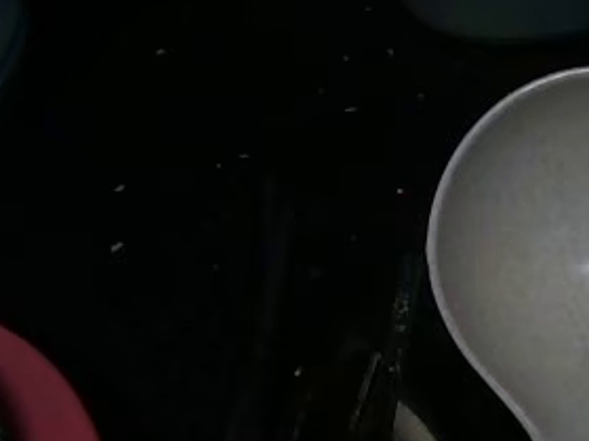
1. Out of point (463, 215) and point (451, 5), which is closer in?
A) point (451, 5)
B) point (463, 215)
B) point (463, 215)
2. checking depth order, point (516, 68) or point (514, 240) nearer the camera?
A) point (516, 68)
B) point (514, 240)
B) point (514, 240)
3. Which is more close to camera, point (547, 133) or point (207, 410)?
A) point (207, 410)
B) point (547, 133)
B) point (547, 133)
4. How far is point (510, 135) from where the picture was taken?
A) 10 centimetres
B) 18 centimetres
B) 18 centimetres
